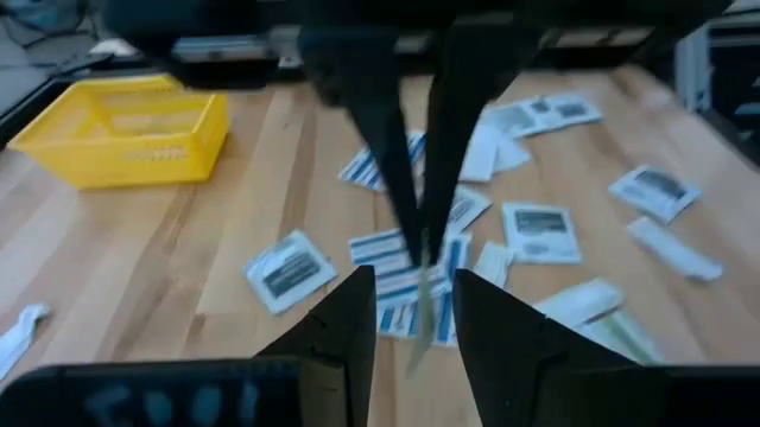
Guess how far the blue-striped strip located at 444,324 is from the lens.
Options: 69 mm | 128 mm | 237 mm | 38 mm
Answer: 237 mm
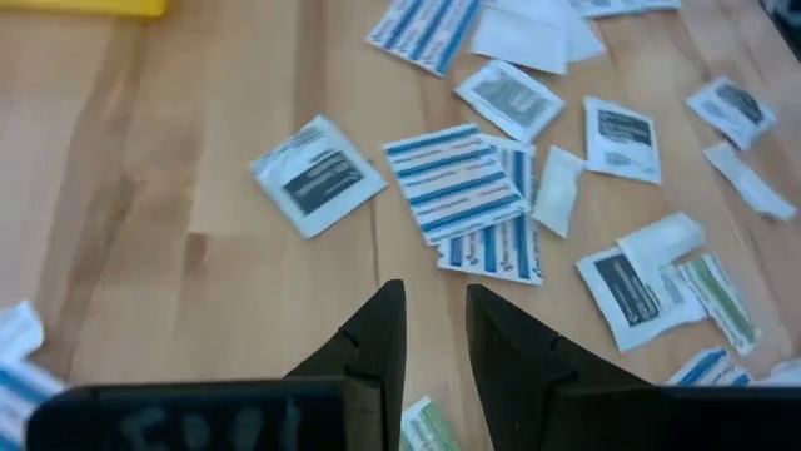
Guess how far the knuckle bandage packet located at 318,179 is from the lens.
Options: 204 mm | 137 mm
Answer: 204 mm
